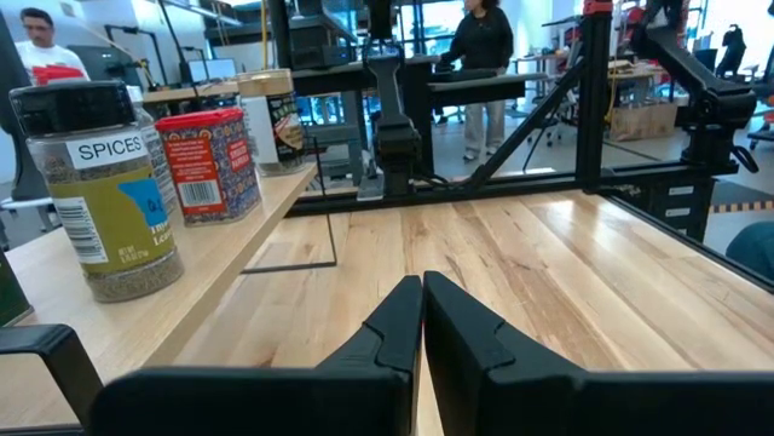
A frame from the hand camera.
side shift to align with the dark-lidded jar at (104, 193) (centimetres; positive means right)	-15.1
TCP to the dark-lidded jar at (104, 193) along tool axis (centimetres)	8.8
